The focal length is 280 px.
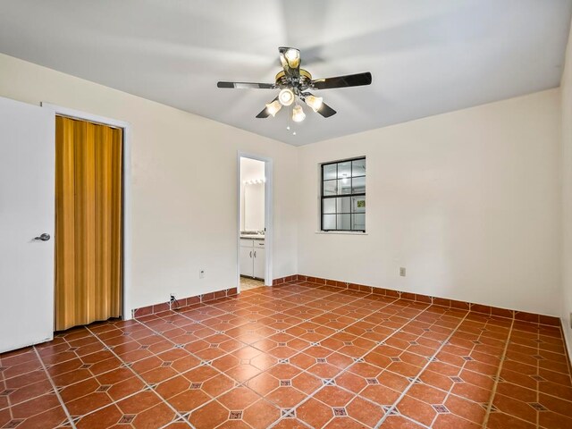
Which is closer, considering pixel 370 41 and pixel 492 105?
pixel 370 41

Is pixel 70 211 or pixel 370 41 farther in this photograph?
pixel 70 211

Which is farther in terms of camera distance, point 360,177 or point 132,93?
point 360,177

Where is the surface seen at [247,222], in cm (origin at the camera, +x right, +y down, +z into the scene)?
(-89, 17, 651)

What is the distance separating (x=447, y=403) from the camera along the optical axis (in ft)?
5.74

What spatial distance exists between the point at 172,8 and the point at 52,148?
5.68ft

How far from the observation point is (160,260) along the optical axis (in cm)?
348

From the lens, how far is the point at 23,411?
1.66 meters

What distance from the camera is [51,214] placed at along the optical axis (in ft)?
8.54

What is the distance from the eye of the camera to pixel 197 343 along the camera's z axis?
2.59 m

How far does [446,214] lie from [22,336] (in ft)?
15.2

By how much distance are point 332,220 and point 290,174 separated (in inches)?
45.1

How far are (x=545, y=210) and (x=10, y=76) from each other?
5381 millimetres

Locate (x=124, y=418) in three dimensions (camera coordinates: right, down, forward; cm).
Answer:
(-91, 115, 160)

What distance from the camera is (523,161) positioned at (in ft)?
10.5

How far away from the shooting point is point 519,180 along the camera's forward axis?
3227 millimetres

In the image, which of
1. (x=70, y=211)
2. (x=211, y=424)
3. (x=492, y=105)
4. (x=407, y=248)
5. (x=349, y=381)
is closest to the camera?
(x=211, y=424)

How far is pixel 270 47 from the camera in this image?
2326 millimetres

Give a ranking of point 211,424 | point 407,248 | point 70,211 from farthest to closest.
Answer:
1. point 407,248
2. point 70,211
3. point 211,424

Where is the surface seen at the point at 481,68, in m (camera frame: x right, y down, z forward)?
(1.82, -1.36, 2.65)

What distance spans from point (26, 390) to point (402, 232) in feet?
13.6

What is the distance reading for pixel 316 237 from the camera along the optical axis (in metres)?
5.13

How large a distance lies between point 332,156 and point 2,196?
13.7 feet
